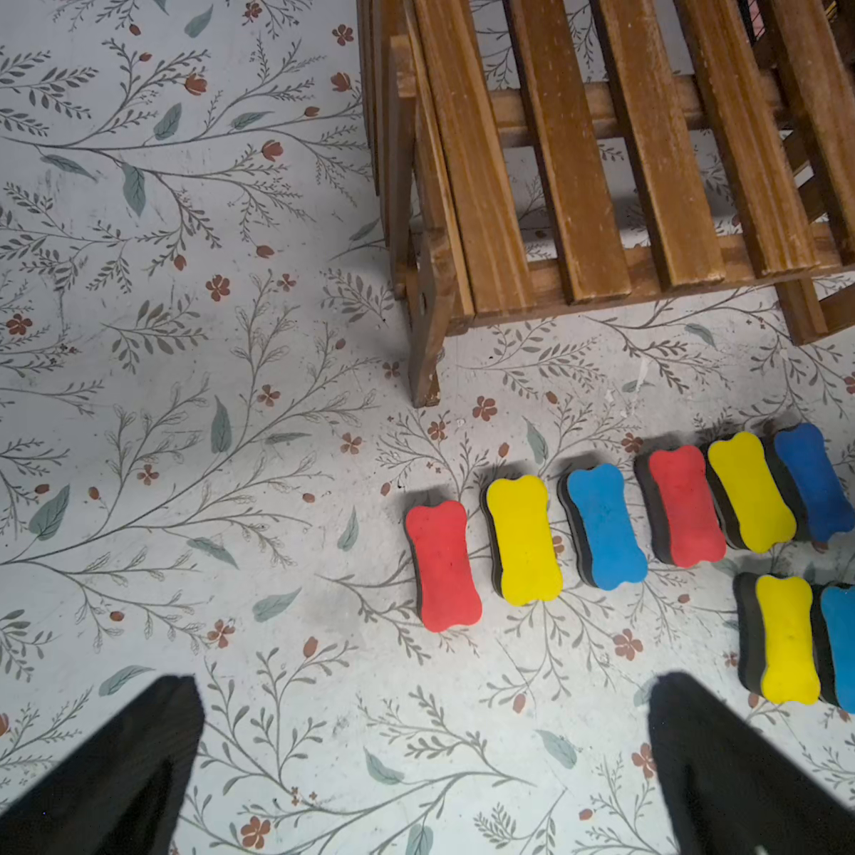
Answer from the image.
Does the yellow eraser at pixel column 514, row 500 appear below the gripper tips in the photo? no
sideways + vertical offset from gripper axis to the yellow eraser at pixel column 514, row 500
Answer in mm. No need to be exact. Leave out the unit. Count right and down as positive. 61, 84
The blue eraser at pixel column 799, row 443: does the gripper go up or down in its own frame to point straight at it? down
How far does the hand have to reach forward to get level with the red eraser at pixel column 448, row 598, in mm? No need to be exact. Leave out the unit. 147
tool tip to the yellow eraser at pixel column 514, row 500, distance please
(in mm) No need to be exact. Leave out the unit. 210
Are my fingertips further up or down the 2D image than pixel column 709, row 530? down
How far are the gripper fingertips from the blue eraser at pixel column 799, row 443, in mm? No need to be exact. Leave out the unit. 336
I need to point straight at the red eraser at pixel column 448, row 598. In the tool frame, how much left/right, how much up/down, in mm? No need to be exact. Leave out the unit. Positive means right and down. 19, 124
